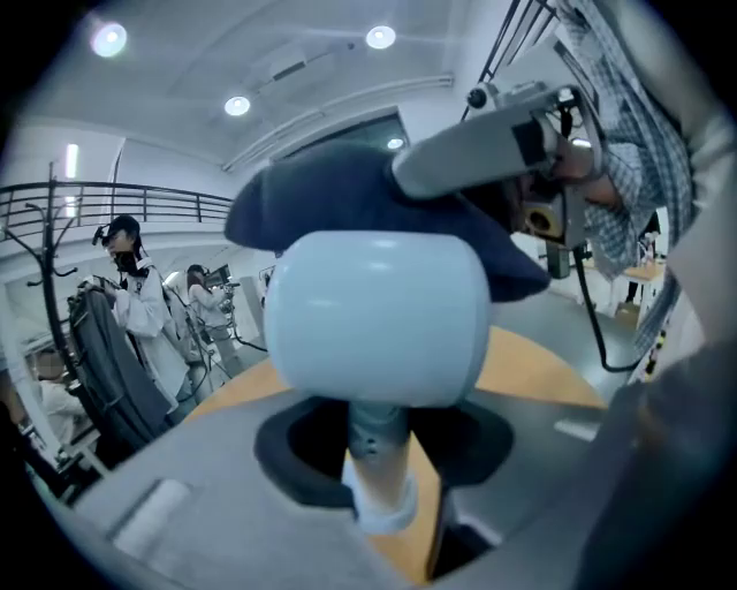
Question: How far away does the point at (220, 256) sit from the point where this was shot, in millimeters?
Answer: 3653mm.

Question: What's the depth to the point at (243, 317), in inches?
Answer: 147.5in.

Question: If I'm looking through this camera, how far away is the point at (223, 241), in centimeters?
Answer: 293.6cm.

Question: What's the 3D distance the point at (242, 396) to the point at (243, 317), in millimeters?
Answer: 4460mm.

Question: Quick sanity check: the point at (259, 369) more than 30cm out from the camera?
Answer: Yes.

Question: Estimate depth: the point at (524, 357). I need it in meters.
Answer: 0.289m.

